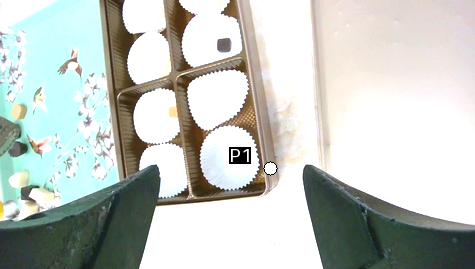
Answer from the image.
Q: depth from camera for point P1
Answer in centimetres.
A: Approximately 27.5 centimetres.
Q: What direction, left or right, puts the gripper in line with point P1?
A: Right.
